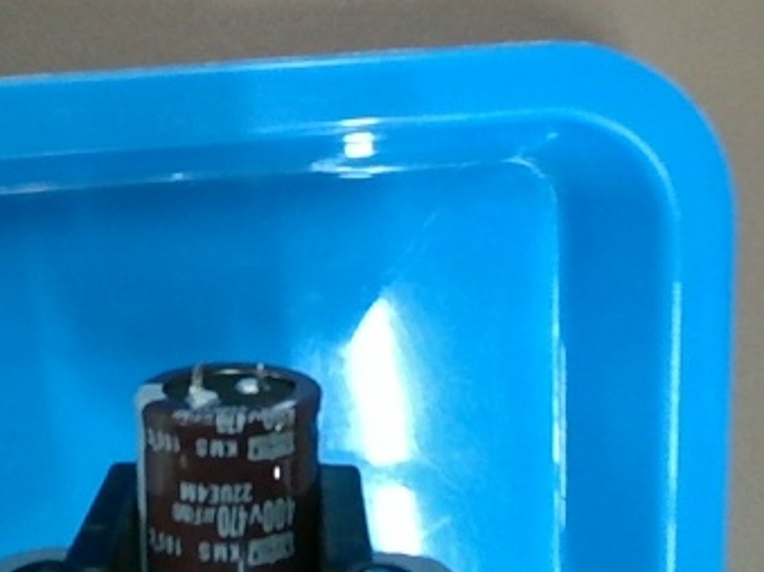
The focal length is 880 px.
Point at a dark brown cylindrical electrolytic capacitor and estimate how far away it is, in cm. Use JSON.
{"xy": [231, 438], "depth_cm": 12.4}
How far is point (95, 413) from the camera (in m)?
0.196
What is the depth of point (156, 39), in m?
0.184
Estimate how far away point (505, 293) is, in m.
0.198
